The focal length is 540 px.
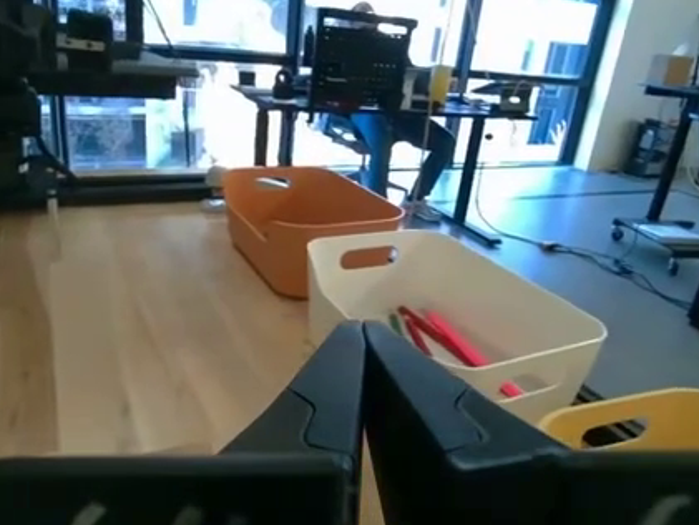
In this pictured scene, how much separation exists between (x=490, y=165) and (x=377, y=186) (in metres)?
1.929

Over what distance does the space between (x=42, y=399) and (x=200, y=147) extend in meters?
3.398

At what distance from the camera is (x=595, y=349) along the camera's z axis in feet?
1.130

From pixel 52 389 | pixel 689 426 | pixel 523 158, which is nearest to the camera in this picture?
pixel 689 426

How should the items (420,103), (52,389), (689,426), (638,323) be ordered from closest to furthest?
(689,426) → (52,389) → (638,323) → (420,103)

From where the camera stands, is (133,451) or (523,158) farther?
(523,158)

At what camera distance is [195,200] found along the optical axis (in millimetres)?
745

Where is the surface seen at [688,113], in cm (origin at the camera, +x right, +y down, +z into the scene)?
(198.8, -87.8, 326.0)

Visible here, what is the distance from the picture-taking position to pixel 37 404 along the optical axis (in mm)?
334

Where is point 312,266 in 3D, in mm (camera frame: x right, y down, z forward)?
(-29, 3, 413)

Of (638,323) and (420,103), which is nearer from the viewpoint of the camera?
(638,323)

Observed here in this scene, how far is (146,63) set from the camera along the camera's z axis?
107.2cm

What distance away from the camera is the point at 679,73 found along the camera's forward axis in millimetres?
3382

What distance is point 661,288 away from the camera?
292.5cm

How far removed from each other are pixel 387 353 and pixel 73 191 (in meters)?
0.688

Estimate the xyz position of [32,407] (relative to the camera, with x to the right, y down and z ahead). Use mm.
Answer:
(-202, 93, 330)

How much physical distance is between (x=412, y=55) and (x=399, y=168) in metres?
1.001

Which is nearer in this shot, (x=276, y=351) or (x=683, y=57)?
(x=276, y=351)

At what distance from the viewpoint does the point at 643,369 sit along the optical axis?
2161 mm

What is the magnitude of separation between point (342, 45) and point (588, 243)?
1993 millimetres

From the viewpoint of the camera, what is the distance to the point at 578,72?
4.921m

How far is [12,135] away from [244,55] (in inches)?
123.91

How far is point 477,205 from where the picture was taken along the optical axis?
3875 millimetres
